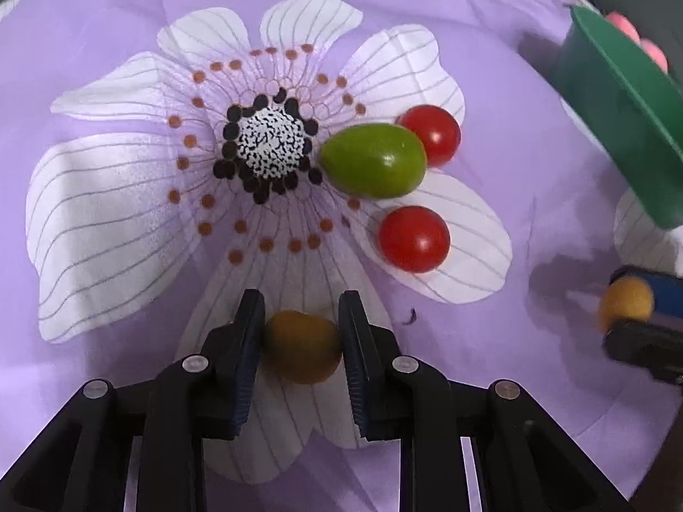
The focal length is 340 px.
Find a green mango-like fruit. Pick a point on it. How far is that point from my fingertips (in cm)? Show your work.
Where the fingertips would meet: pixel (307, 301), depth ≈ 13.1 cm
Green mango-like fruit: pixel (371, 159), depth ≈ 13.5 cm
Forward = object depth - fingertip depth = 13.5 - 13.1 = 0.4 cm
Right of the fingertips ≈ 2.6 cm
Down from the fingertips ≈ -5.6 cm
Distance = sqrt(forward^2 + right^2 + down^2) = sqrt(0.4^2 + 2.6^2 + (-5.6)^2) = 6.2 cm
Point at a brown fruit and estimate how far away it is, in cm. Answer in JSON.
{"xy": [301, 346], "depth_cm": 10.0}
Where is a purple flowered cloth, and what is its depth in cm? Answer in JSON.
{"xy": [92, 161], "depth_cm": 11.9}
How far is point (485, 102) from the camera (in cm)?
17.9
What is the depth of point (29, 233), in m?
0.104
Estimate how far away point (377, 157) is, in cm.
13.5
